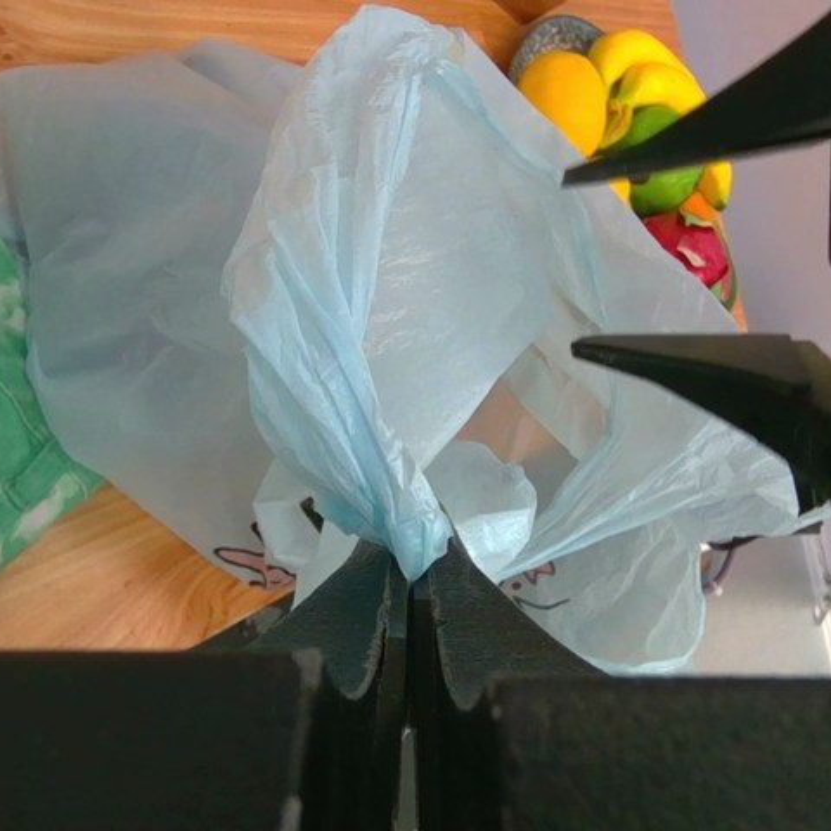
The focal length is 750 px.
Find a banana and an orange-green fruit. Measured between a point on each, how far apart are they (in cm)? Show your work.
Banana: at (627, 47), depth ~ 56.6 cm
Orange-green fruit: at (561, 85), depth ~ 48.8 cm
Offset in the image plane ~ 9.2 cm
Depth offset = 56.6 - 48.8 = 7.8 cm
Total distance = sqrt(offset in the image plane**2 + depth offset**2) = sqrt(9.2**2 + 7.8**2) = 12.1 cm
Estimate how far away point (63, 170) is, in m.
0.281
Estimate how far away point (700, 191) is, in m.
0.628
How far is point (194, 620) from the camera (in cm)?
34.4
